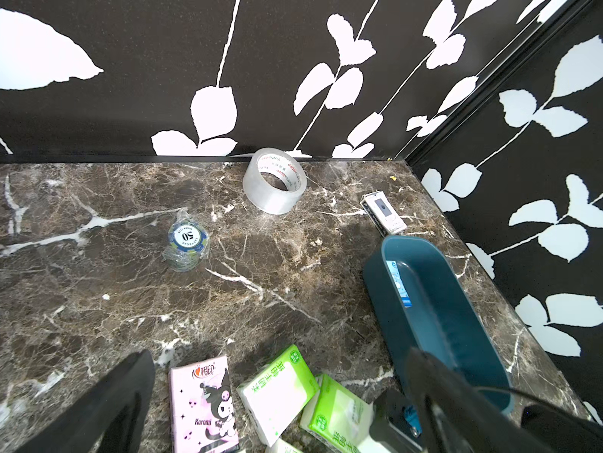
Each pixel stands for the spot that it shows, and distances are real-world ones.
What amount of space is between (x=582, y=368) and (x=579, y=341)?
2.39 inches

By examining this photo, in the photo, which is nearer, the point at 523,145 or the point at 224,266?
the point at 224,266

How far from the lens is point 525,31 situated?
1.851ft

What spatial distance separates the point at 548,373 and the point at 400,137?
584 mm

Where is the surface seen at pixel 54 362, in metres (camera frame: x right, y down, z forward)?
(-0.213, 0.110, 0.207)

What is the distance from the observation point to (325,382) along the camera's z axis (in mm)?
293

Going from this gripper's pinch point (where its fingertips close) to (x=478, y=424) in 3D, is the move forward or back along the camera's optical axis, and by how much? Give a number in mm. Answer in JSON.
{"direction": "back", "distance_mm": 27}

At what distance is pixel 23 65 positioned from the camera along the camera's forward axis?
0.751 feet

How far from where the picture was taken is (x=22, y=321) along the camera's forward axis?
208mm

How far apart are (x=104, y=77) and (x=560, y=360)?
3.413ft

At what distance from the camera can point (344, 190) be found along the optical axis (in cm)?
55.3

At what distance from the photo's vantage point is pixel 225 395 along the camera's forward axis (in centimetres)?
23.8

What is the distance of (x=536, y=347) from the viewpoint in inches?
23.50

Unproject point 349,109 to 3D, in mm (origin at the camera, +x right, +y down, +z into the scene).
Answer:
(94, -222, 517)

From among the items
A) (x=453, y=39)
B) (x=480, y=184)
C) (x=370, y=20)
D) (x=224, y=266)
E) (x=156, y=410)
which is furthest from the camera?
(x=480, y=184)

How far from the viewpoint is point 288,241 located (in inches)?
15.87

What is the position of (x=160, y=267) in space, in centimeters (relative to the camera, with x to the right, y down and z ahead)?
(-16.6, 4.5, 28.8)

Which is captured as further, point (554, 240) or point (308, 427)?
point (554, 240)

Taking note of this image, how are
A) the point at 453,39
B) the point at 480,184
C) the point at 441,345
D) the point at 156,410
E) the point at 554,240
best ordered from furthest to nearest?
the point at 480,184
the point at 554,240
the point at 453,39
the point at 441,345
the point at 156,410

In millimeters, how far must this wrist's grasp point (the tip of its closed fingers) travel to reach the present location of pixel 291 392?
206

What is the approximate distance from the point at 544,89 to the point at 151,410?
0.89 m

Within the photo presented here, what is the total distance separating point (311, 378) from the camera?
0.938ft

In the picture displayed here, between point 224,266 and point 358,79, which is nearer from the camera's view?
point 224,266

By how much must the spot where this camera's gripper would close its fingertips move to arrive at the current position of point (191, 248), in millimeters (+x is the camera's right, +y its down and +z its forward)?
(-113, -26, 170)

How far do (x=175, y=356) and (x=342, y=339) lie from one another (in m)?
0.22

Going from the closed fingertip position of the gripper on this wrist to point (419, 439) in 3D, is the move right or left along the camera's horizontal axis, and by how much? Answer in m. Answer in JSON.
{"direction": "right", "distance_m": 0.093}

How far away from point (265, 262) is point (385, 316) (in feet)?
0.63
